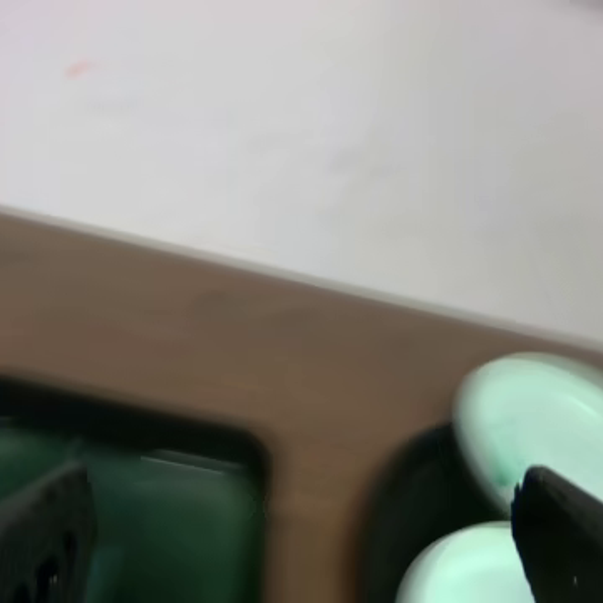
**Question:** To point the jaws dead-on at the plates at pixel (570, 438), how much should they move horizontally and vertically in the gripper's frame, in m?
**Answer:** Right by 0.212 m, then down by 0.216 m.

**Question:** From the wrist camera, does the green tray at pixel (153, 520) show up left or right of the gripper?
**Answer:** Left.

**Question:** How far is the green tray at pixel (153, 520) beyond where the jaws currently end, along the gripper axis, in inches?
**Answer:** Approximately 5.6 in.

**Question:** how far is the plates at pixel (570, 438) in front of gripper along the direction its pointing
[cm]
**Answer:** Approximately 27.1 cm.

